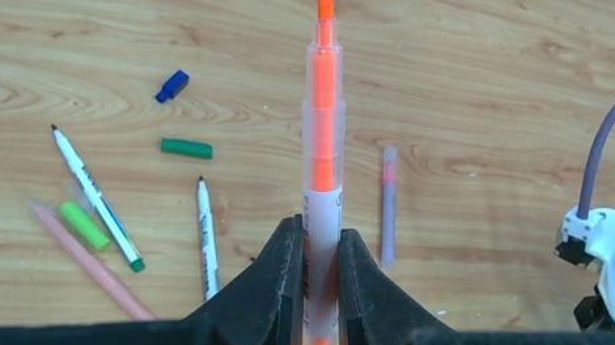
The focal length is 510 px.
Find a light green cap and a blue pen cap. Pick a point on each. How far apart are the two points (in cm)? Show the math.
Light green cap: pixel (73, 214), depth ≈ 36.9 cm
Blue pen cap: pixel (178, 81), depth ≈ 44.1 cm
Offset in the image plane ≈ 12.3 cm
Depth offset = 44.1 - 36.9 = 7.2 cm
Straight-line distance = √(offset in the image plane² + depth offset²) = √(12.3² + 7.2²) = 14.3 cm
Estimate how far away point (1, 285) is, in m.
0.344
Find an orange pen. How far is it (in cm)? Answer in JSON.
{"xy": [323, 107], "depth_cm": 11.3}
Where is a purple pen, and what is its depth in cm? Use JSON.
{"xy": [390, 153], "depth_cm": 49.4}
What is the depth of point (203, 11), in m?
0.497
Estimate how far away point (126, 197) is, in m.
0.397
